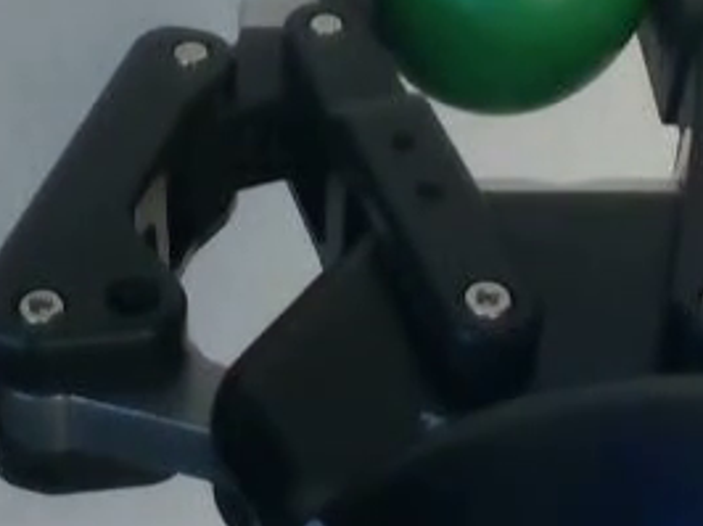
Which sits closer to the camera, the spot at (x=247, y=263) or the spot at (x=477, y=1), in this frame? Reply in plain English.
Pretty sure it's the spot at (x=477, y=1).

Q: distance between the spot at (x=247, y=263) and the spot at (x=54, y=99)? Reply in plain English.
Estimated: 84 millimetres.

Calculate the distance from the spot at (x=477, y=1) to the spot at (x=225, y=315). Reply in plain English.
Looks like 349 millimetres.

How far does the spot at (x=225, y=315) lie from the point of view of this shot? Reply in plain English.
About 540 millimetres from the camera.

